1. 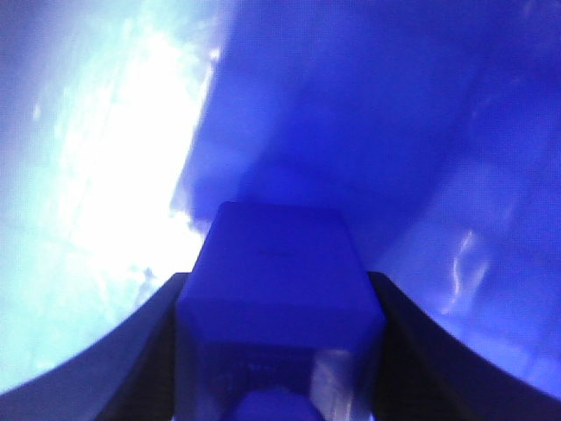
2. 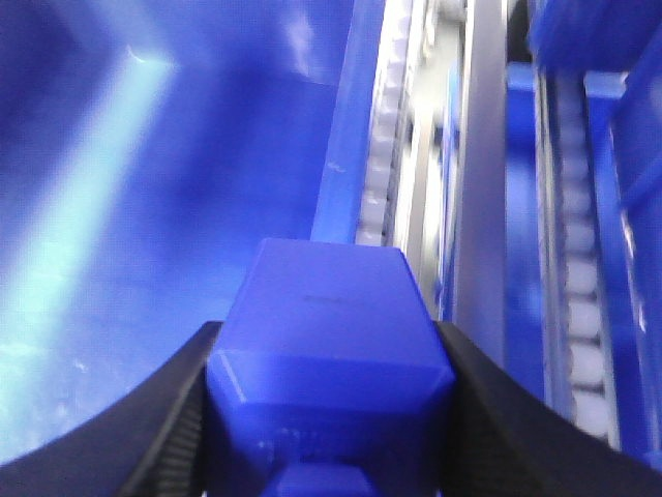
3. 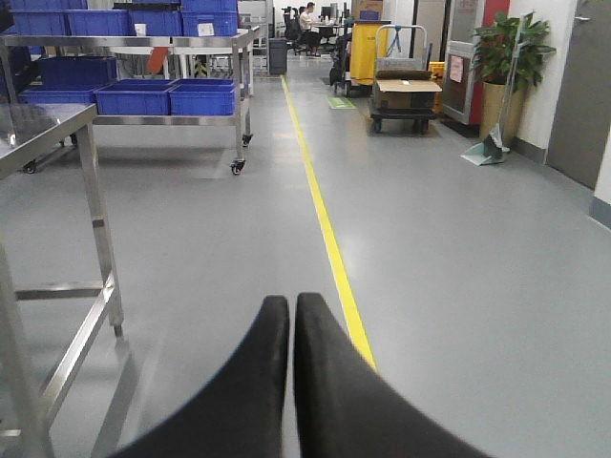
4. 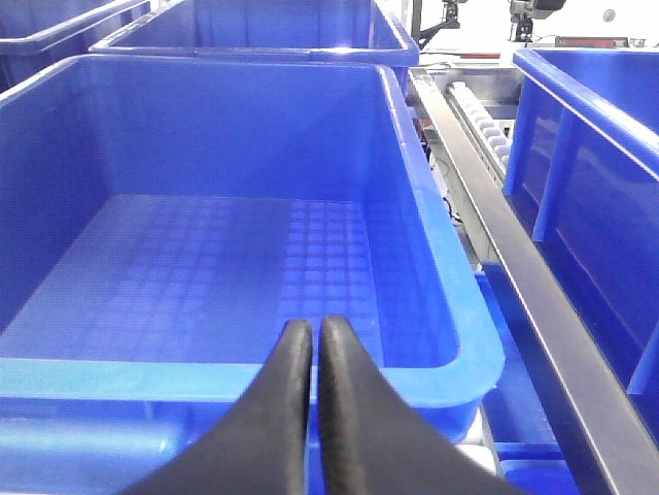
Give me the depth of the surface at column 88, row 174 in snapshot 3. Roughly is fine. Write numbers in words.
one hundred thirty-nine centimetres
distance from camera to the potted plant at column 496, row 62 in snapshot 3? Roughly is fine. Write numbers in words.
three hundred fifty-three centimetres
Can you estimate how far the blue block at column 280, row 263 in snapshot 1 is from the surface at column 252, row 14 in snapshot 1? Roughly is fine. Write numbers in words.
eleven centimetres
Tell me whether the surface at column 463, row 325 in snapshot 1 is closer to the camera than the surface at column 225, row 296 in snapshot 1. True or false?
false
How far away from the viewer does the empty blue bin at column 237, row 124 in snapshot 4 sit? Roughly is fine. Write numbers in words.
fifty-four centimetres
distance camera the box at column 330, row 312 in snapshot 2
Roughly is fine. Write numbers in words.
ten centimetres
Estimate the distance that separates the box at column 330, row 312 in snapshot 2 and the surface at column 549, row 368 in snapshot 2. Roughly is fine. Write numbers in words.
thirty-four centimetres
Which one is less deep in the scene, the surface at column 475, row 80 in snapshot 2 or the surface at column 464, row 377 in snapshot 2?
the surface at column 464, row 377 in snapshot 2
